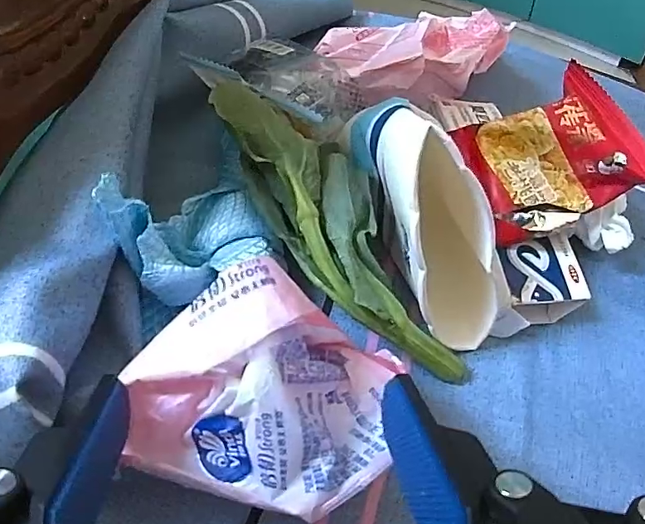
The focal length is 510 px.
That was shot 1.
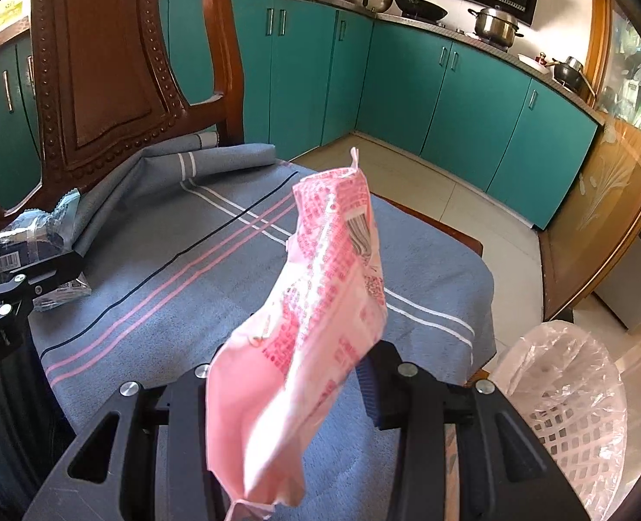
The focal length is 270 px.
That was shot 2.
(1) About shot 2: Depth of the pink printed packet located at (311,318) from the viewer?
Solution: 7.7 cm
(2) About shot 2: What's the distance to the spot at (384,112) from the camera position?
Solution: 127.5 cm
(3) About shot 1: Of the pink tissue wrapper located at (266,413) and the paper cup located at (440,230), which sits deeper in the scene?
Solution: The paper cup
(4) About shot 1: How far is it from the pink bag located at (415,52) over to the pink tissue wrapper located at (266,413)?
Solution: 18.3 cm
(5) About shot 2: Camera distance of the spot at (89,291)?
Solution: 18.4 cm
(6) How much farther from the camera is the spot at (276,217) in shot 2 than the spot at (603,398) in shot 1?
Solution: 9.8 cm
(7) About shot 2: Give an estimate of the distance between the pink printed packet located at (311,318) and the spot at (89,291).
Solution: 24.5 cm
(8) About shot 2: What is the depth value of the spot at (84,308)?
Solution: 17.3 cm
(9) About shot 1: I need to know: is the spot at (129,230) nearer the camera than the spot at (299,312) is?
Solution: No
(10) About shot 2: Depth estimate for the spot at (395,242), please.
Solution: 26.4 cm
